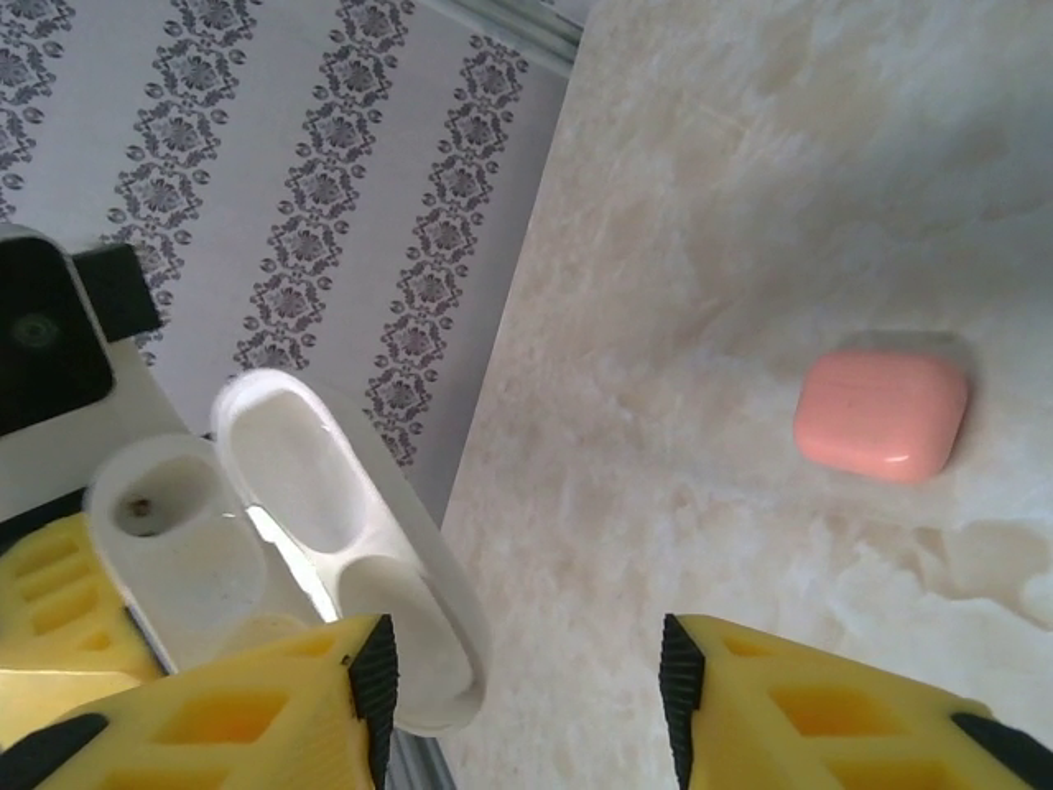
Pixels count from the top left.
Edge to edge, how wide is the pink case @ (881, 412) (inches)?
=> 2.2
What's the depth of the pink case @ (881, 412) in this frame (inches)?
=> 8.4
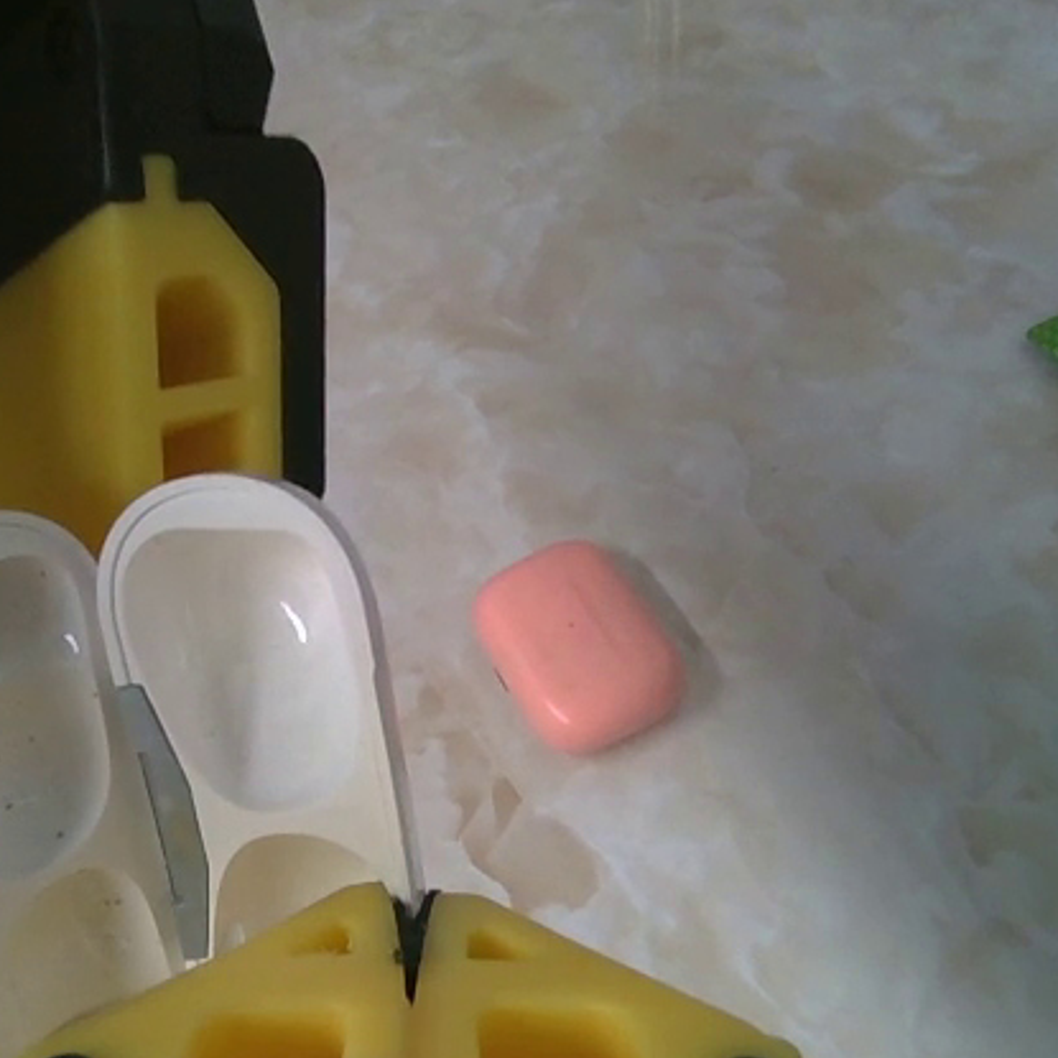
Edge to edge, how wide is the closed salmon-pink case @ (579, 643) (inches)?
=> 1.7
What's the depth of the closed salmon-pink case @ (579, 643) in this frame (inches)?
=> 10.5
